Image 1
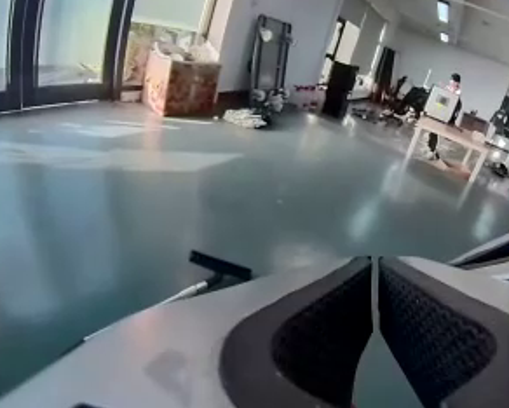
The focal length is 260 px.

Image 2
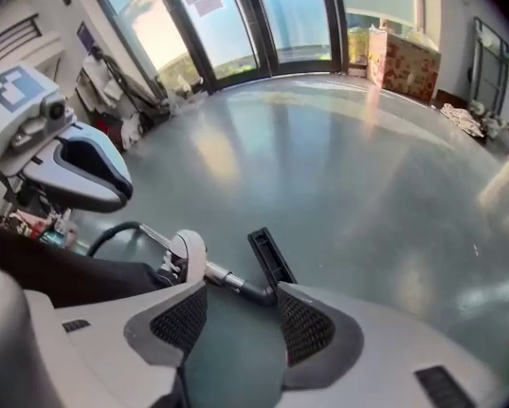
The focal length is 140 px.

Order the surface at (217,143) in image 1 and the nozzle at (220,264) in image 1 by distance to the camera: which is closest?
Looks like the nozzle at (220,264) in image 1.
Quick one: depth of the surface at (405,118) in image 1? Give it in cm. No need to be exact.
The depth is 534 cm.
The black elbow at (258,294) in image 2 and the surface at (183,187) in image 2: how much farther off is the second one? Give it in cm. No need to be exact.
Around 31 cm deeper.
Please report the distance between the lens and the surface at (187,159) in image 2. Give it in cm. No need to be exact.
72 cm.
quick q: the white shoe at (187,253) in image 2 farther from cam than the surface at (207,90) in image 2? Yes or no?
no
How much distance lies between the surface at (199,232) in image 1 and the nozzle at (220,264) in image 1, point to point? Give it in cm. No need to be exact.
I'd say 26 cm.
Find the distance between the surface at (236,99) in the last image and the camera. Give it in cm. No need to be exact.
Roughly 117 cm from the viewpoint.
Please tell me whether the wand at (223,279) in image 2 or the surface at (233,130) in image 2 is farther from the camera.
The surface at (233,130) in image 2 lies farther out.
